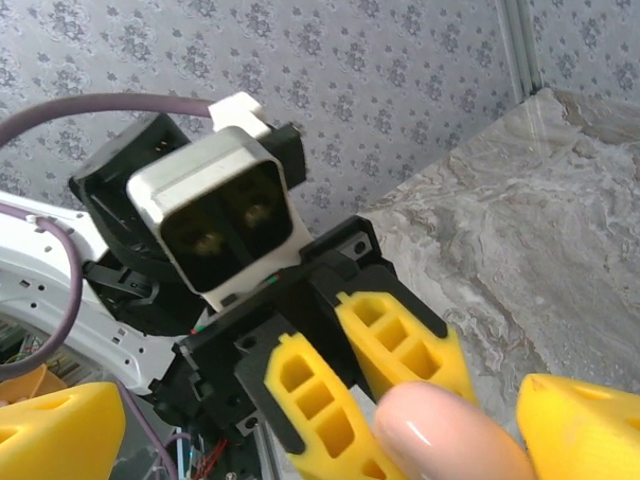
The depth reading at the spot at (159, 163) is 12.2 cm.
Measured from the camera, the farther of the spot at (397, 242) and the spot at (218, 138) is the spot at (397, 242).
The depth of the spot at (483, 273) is 54.9 cm.
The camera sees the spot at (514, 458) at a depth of 9.2 cm.
